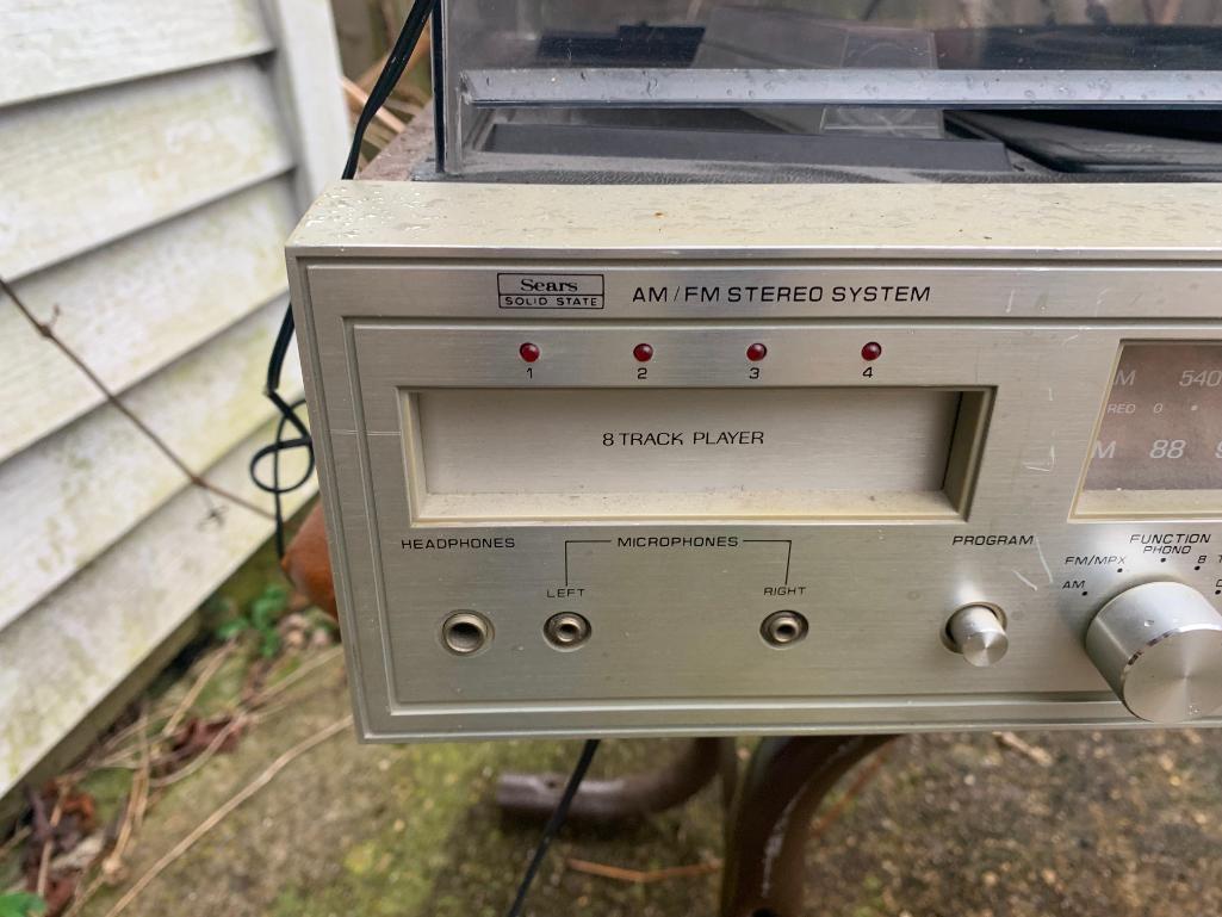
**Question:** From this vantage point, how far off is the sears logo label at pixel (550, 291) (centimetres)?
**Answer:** 21.8 centimetres

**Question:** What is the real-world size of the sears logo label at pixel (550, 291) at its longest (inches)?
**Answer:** 0.8 inches

